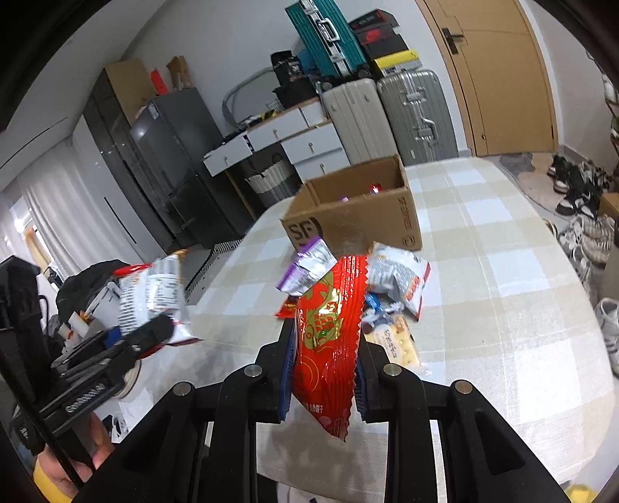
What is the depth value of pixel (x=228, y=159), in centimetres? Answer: Approximately 149.5 centimetres.
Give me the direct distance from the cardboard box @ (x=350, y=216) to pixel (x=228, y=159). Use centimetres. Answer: My estimate is 153.8 centimetres.
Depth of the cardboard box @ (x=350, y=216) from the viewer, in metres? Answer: Around 0.324 metres.
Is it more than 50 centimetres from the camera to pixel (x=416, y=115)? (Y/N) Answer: Y
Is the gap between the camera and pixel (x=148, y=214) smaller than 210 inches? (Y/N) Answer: Y
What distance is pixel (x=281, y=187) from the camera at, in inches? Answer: Roughly 66.4 inches.
